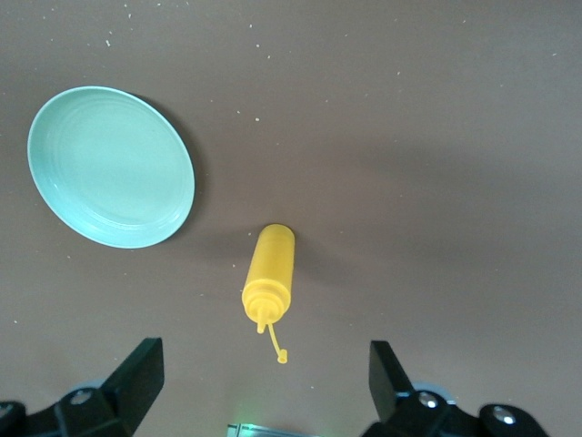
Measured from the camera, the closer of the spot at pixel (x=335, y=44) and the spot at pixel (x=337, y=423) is the spot at pixel (x=335, y=44).
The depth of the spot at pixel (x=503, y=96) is 15.2 inches.
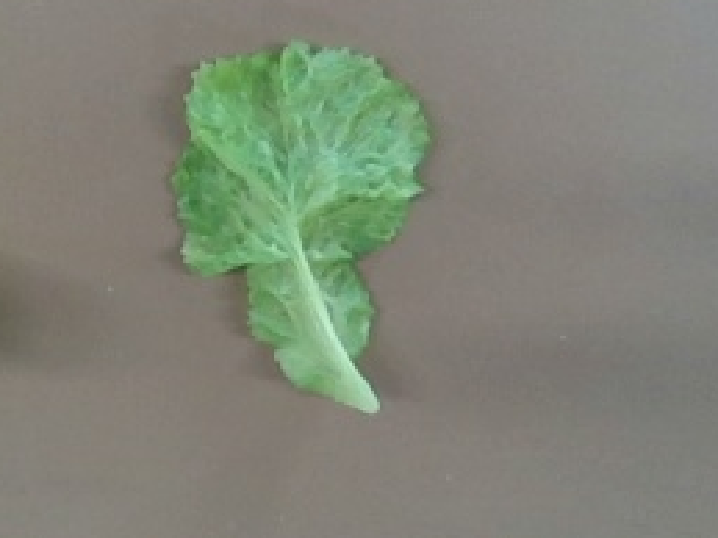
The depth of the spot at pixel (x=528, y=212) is 20.3 inches.
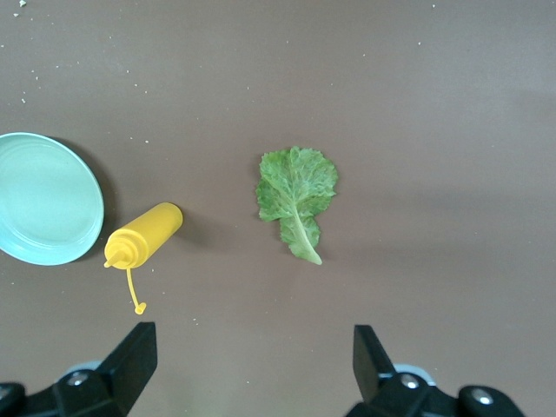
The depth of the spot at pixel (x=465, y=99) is 17.9 inches.
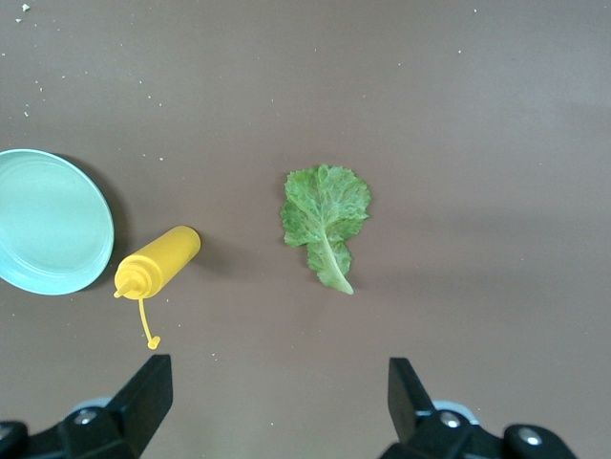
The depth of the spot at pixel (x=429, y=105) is 18.0 inches.
